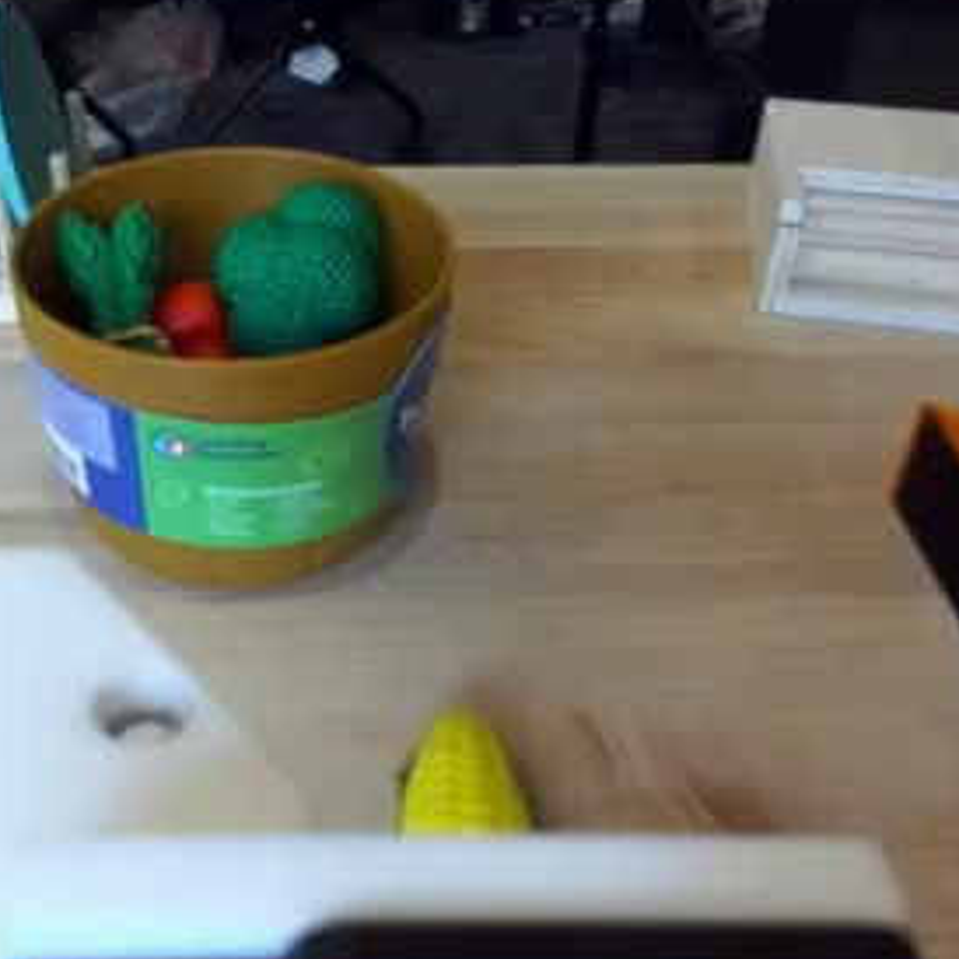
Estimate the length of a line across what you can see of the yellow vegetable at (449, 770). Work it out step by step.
Physical size ≈ 2.8 cm
Edge pixels: (405, 773), (514, 768)
Apparent size = √((514 − 405)² + (773 − 768)²) = 109 px
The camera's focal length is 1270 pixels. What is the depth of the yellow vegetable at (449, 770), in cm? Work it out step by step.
Distance from the camera = focal length × physical size / apparent size = 1270 × 2.8 / 109 = 32.6 cm
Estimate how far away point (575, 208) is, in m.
0.628
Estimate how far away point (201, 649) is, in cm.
39.2
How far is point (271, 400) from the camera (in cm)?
35.2
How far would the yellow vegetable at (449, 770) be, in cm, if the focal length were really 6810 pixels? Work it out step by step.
Distance from the camera = focal length × physical size / apparent size = 6810 × 2.8 / 109 = 174.9 cm
